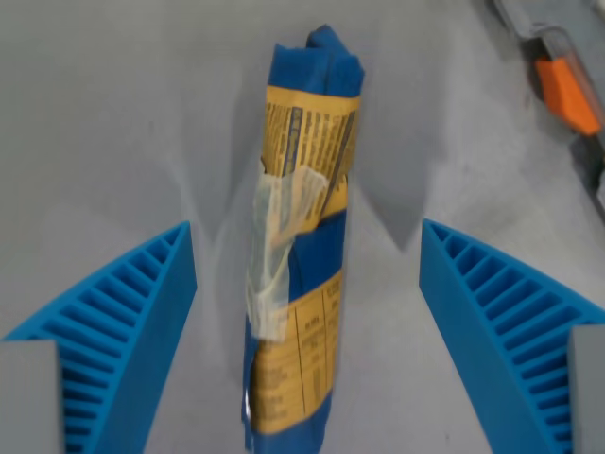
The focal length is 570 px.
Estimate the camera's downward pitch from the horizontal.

69 deg

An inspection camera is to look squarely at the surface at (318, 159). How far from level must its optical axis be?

64 deg

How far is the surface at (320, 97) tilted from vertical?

79 deg

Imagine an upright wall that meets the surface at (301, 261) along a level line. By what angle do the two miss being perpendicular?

43 deg

